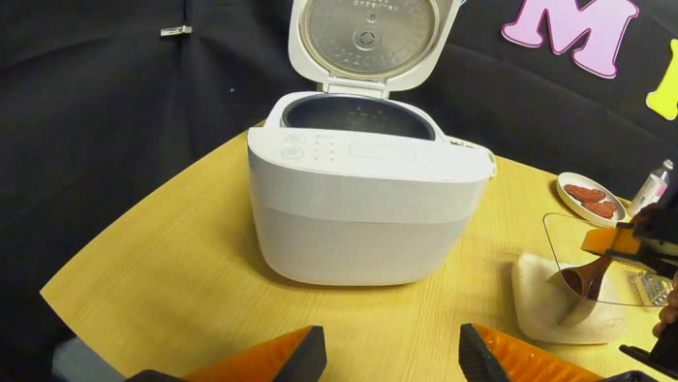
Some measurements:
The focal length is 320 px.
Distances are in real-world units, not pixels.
Report the point-to-point distance between the spot at (560, 83) and the spot at (369, 288). Tell me briefly. About 75.0 centimeters apart.
is the camera less than 26 centimeters away from the spot at (505, 40) No.
Distance from camera to the spot at (369, 288): does it exceed 80 centimeters? No.
So which is further, the spot at (251, 362) or the spot at (147, 72)? Tell me briefly. The spot at (147, 72) is further.
What's the camera's distance to the spot at (308, 245)? Tell me briefly. It's about 28.1 centimeters away.
How far are the spot at (308, 245) and the spot at (473, 268) from each other? Tell me briefly. Best guess: 25.1 centimeters.
